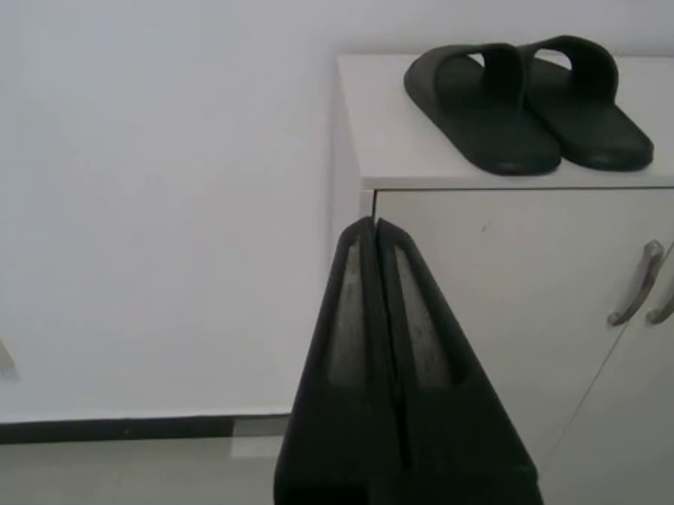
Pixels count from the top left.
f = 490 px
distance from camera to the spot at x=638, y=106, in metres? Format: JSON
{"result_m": 0.391}

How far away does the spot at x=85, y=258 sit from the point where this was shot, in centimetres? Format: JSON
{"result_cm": 59.7}

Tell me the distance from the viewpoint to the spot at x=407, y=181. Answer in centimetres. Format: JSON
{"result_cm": 27.9}

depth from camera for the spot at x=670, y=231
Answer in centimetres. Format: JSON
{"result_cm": 33.1}

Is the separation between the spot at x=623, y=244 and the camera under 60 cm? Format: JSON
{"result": true}

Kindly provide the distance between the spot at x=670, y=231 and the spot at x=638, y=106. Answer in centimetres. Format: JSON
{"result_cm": 12.1}

